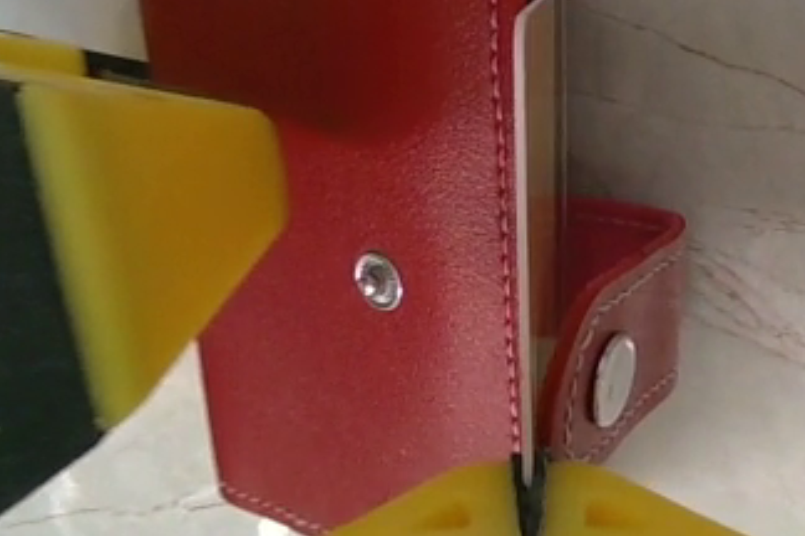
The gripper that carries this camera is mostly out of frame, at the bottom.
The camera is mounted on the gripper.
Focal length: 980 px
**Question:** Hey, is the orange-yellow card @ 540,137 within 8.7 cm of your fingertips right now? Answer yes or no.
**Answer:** yes

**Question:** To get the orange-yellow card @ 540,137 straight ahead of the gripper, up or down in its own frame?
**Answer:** up

